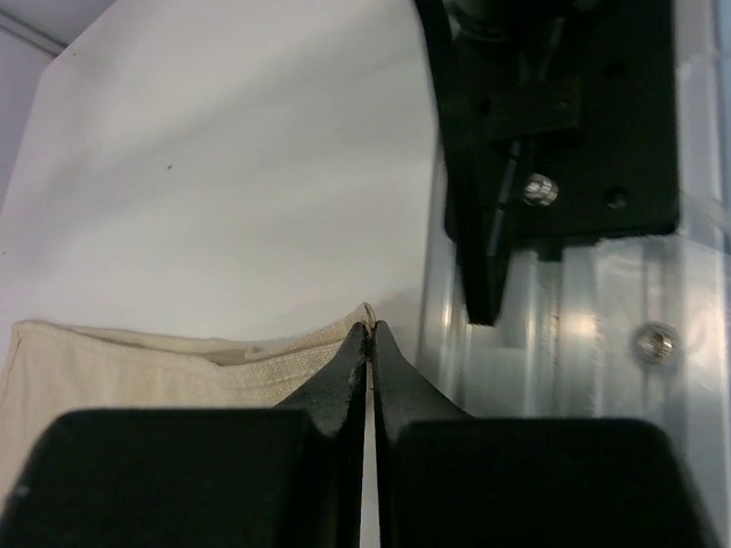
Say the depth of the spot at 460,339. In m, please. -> 0.154 m
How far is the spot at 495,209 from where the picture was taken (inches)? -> 5.5 in
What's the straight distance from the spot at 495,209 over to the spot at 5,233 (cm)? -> 67.3 cm
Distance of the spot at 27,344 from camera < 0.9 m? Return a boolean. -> true
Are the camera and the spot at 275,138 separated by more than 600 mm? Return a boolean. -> false
